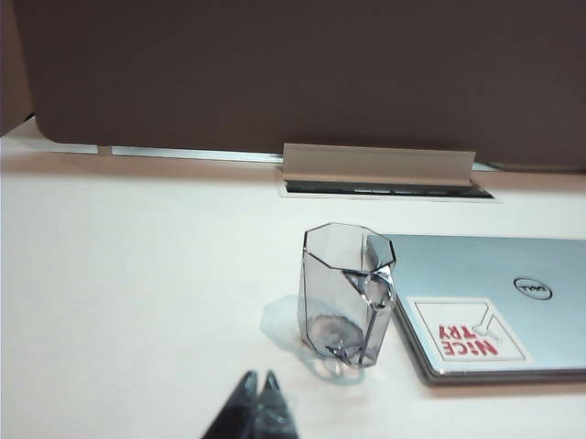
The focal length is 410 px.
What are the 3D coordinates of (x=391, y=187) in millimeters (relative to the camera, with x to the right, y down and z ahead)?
(163, -61, 748)

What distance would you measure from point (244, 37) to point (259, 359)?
0.518 m

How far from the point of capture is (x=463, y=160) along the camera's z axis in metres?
0.798

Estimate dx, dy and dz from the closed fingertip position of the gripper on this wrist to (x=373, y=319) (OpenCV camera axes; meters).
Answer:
(0.062, 0.035, 0.211)

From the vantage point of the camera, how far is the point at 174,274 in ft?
1.517

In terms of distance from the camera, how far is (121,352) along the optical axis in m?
0.360

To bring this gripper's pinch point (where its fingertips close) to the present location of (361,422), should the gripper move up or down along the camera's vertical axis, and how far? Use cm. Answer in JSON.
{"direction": "down", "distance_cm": 11.7}

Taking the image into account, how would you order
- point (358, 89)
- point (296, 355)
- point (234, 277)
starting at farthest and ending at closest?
1. point (358, 89)
2. point (234, 277)
3. point (296, 355)

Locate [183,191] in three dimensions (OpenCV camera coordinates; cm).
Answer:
(-18.4, -4.5, 65.1)

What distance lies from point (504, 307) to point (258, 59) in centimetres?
52.2

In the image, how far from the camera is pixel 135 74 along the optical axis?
26.84 inches

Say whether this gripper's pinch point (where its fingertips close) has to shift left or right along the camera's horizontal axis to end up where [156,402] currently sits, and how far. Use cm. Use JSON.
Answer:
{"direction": "left", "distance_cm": 10.2}

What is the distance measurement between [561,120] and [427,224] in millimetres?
422

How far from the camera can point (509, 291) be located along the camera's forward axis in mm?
457

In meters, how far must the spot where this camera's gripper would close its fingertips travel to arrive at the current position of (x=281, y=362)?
0.285

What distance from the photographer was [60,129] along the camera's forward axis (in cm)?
71.8

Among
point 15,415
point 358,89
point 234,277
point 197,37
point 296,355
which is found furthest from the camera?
point 358,89

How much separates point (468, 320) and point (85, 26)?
67.2 cm

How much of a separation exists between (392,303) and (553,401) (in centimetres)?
17.6

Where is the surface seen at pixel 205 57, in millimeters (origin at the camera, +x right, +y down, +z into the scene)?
(-155, -266, 679)

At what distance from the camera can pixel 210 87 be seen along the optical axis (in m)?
0.705

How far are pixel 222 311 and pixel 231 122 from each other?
1.385ft

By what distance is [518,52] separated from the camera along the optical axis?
730mm

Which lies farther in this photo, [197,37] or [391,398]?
[197,37]

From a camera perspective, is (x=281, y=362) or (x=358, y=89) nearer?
(x=281, y=362)

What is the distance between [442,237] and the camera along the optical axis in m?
0.551

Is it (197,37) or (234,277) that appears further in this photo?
(197,37)
